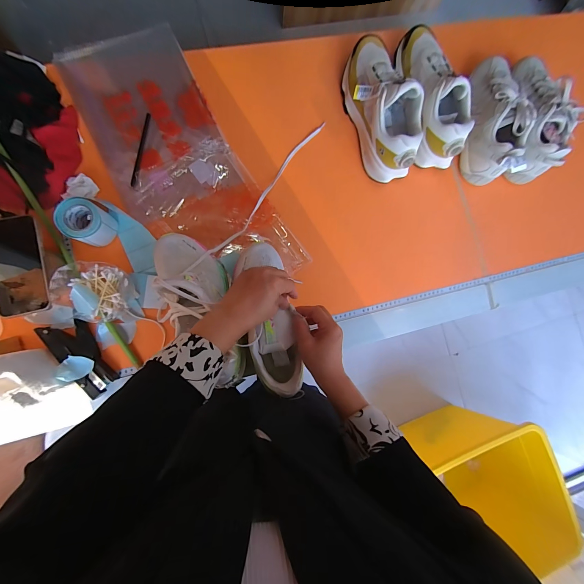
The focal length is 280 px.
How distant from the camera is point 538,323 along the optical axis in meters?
1.488

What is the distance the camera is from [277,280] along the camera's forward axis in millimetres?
388

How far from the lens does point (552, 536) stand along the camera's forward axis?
104.0 cm

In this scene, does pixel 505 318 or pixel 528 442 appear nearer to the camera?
pixel 528 442

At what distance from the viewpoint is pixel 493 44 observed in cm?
64.4

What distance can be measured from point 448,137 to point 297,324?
1.497 feet

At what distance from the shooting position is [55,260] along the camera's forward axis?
460 mm

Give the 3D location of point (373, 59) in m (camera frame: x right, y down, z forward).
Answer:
(0.155, -0.445, 0.539)

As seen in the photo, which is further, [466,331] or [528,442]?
[466,331]

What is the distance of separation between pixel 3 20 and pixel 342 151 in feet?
5.991

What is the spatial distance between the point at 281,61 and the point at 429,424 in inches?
51.79

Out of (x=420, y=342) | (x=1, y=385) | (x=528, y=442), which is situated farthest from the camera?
(x=420, y=342)

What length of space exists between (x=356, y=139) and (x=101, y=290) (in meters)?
0.567

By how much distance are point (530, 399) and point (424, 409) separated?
633 millimetres

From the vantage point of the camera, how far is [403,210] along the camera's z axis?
602 millimetres

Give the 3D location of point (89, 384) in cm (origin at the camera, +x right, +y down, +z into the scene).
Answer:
(-34.3, 15.7, 47.8)

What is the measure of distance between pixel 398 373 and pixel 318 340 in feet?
3.634

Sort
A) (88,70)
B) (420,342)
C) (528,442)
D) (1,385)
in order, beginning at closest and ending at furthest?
(1,385), (88,70), (528,442), (420,342)

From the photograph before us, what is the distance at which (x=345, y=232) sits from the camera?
1.919 feet

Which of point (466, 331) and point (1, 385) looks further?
point (466, 331)

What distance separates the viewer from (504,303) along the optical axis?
1.475m

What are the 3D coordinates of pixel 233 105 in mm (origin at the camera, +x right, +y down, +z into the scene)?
(-118, -377, 567)

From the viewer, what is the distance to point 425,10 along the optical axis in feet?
5.086
